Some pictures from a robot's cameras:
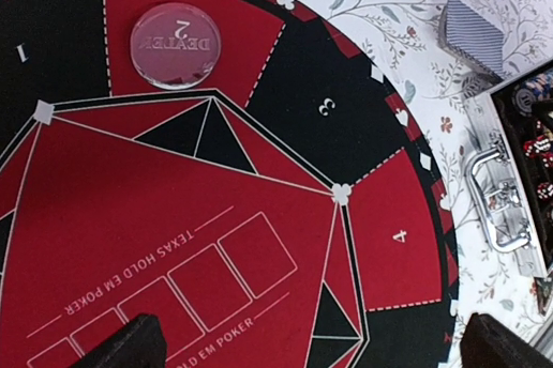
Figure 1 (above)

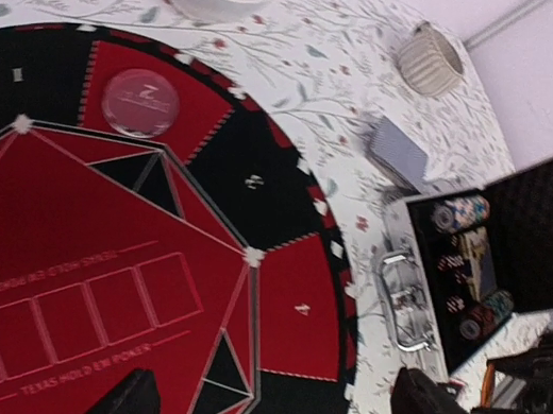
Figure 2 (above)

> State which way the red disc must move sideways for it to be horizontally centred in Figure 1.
right
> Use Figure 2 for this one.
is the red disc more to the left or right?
left
